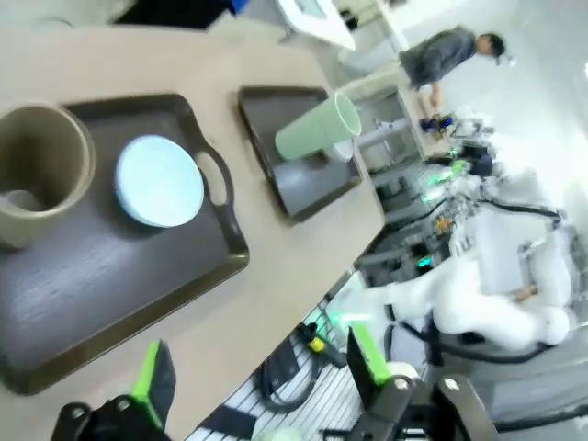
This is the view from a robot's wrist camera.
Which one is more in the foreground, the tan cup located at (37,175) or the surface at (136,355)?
That's the tan cup located at (37,175).
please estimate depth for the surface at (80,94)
Somewhere near 35.9 centimetres.
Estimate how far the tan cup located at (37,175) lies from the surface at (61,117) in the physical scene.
It's about 10.6 centimetres.
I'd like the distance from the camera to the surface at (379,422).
I'd say 8.7 centimetres.
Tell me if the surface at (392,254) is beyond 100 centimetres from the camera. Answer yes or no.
Yes.
